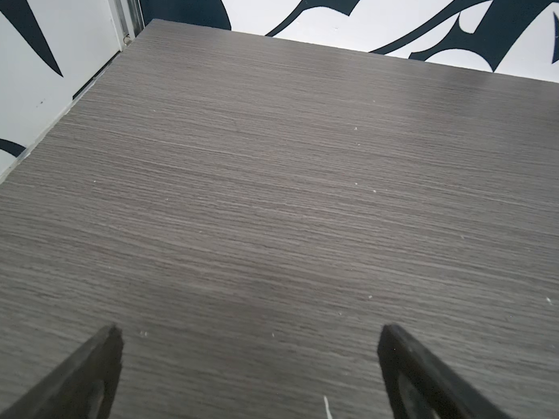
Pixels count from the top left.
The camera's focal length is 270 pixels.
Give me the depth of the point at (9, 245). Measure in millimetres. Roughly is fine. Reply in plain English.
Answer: From the lens, the point at (9, 245) is about 159 mm away.
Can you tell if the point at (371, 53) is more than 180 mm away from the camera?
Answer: yep
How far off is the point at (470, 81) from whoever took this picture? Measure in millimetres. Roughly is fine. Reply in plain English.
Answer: The distance from the camera to the point at (470, 81) comes out to 361 mm.
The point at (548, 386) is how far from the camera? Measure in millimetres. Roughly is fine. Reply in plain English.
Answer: The point at (548, 386) lies at roughly 170 mm from the camera.
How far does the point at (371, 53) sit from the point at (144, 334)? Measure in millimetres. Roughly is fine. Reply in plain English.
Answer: As the crow flies, the point at (144, 334) to the point at (371, 53) is 403 mm.
